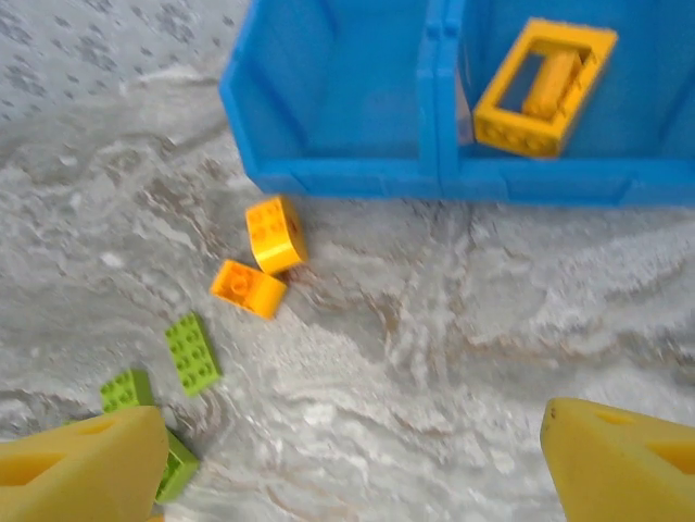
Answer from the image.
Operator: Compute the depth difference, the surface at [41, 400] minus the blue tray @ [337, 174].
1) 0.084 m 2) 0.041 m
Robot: 1
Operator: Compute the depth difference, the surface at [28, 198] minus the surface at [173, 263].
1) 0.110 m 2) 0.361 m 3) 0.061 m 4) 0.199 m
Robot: 1
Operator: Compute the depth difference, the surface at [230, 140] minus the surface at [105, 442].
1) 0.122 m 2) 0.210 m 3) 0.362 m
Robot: 3
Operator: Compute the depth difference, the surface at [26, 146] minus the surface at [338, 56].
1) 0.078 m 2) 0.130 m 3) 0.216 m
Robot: 2
